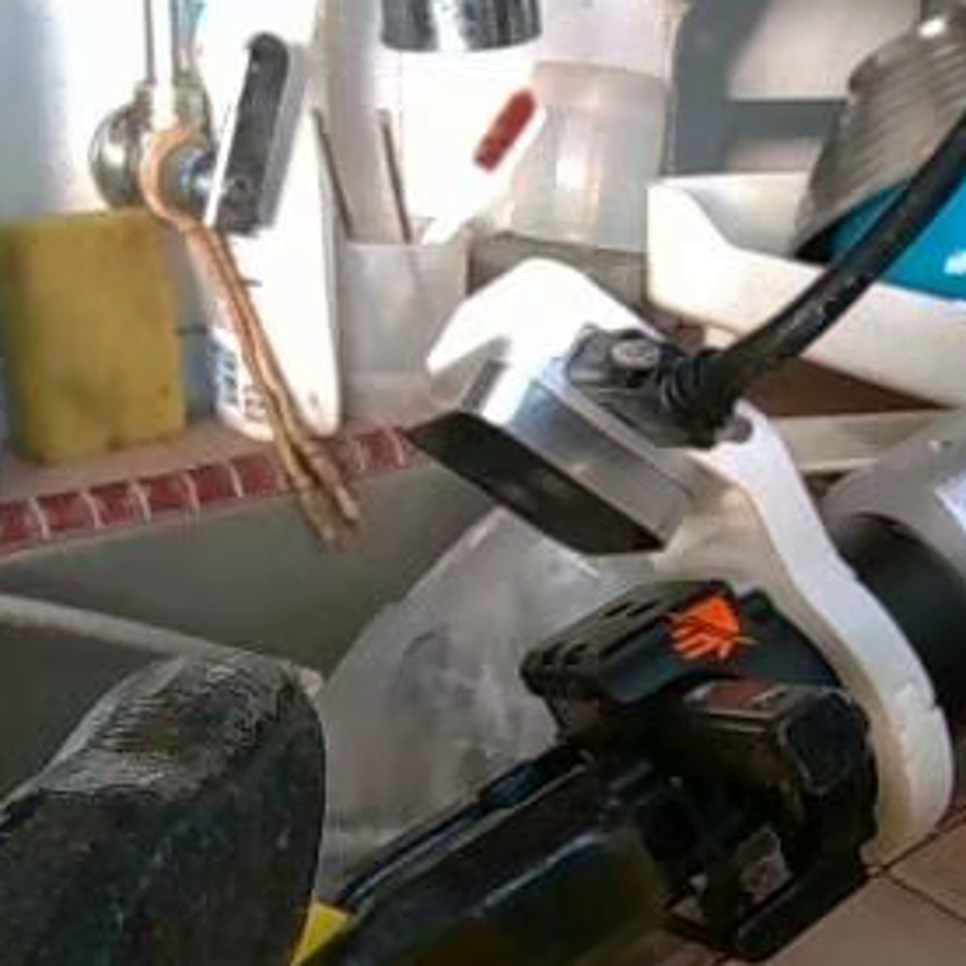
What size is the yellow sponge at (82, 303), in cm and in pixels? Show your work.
Physical size ~ 9.0 cm
Edges: (70, 219), (103, 451)
Size in the image = sqrt((103 - 70)**2 + (451 - 219)**2) = 234 px
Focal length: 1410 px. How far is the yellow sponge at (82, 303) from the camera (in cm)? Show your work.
Distance = focal length * physical size / size in the image = 1410 * 9.0 / 234 = 54.2 cm
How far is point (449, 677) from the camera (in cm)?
56.6
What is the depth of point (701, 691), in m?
0.230
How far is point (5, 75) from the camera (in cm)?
52.5
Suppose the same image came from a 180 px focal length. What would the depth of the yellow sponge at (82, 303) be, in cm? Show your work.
Distance = focal length * physical size / size in the image = 180 * 9.0 / 234 = 6.9 cm
